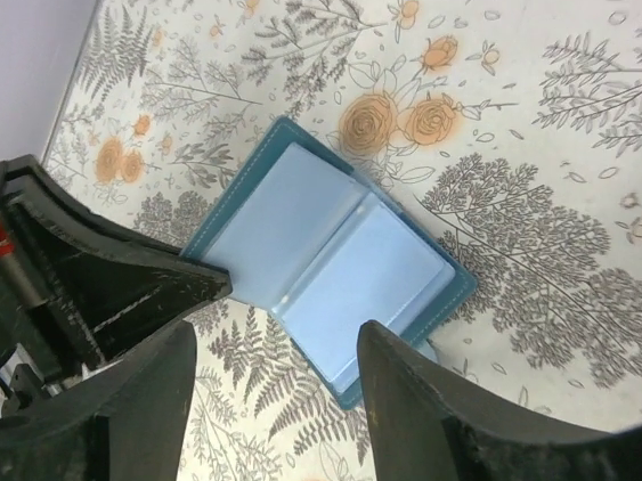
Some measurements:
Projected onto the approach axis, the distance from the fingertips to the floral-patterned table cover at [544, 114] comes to 13.1 cm.
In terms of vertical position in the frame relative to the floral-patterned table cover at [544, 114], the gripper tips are further down.
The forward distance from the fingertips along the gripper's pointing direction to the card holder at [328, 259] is 11.2 cm.
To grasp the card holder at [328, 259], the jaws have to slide right.
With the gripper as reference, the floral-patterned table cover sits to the right.
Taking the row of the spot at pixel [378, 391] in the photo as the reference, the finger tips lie above it.
